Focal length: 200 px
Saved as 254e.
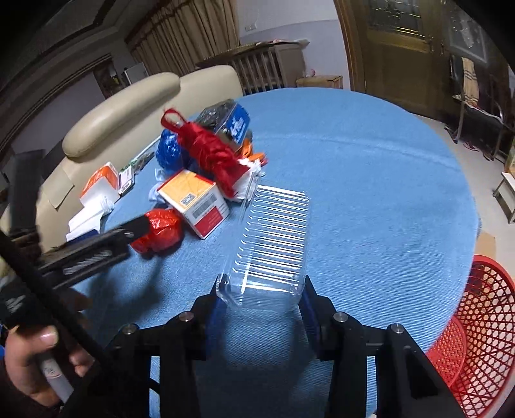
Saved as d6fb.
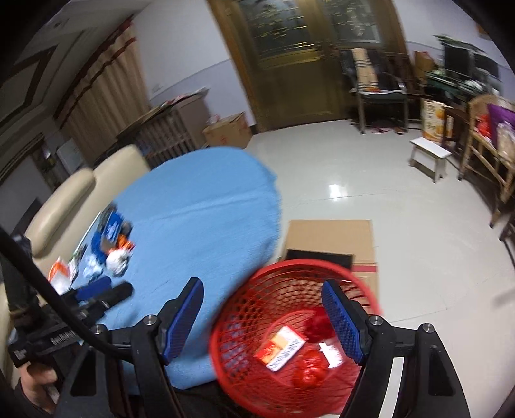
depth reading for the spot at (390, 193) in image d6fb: 106.3 cm.
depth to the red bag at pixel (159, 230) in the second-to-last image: 18.6 cm.
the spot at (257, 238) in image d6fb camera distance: 31.0 cm.
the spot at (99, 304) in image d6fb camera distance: 13.1 cm.
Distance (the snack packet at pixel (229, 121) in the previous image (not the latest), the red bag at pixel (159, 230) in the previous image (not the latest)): 15.7 cm.
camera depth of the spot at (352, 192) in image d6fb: 118.6 cm.
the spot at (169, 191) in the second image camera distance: 54.5 cm.
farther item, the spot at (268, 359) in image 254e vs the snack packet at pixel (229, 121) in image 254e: The snack packet at pixel (229, 121) in image 254e.
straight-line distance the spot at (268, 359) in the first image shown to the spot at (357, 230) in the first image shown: 13.4 cm.
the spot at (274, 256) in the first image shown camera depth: 10.3 cm.
